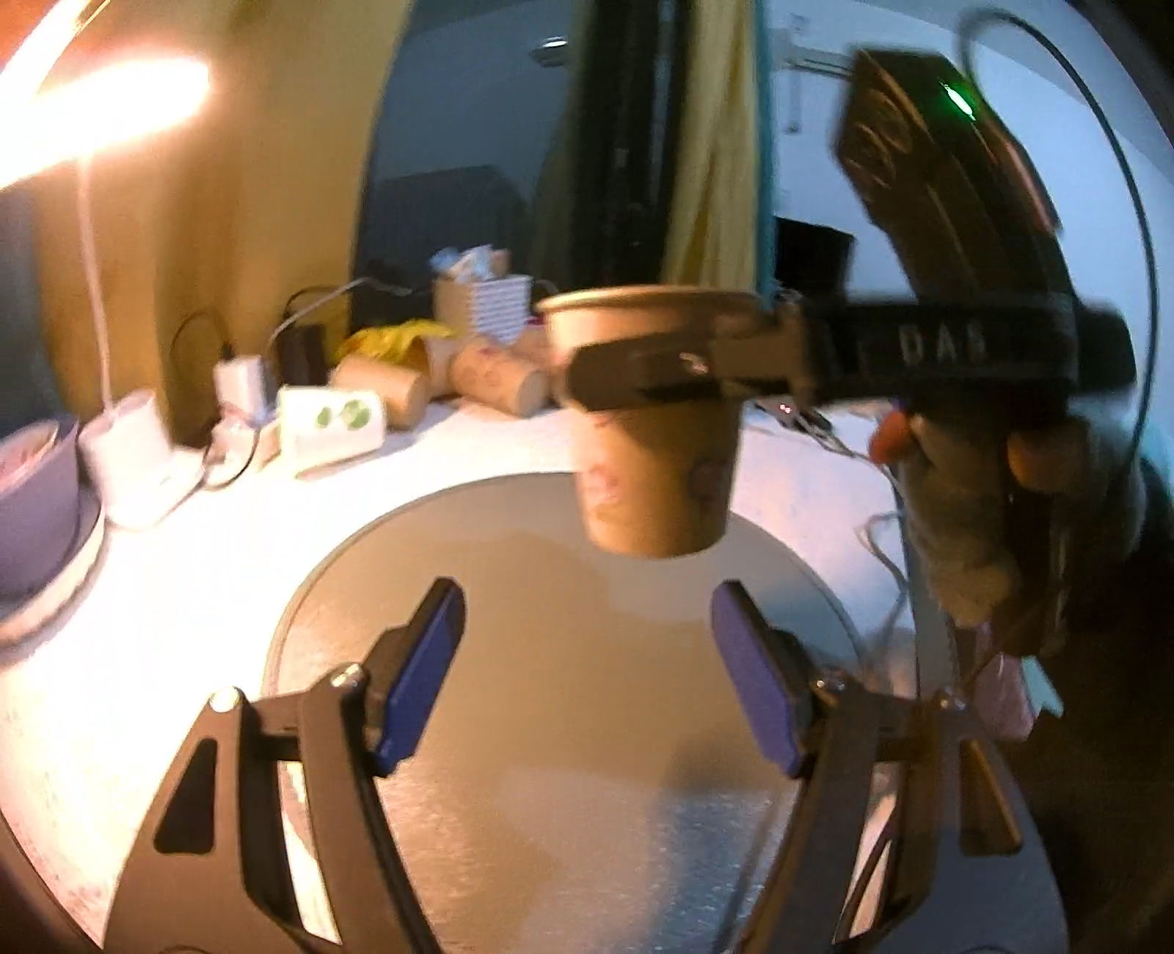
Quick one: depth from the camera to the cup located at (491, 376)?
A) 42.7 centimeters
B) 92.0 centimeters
A
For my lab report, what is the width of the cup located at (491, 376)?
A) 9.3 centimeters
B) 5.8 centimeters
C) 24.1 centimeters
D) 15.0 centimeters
B
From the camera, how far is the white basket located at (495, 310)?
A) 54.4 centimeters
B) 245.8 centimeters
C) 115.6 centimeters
A
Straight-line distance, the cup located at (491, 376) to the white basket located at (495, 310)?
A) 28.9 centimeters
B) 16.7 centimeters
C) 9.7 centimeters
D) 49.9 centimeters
B
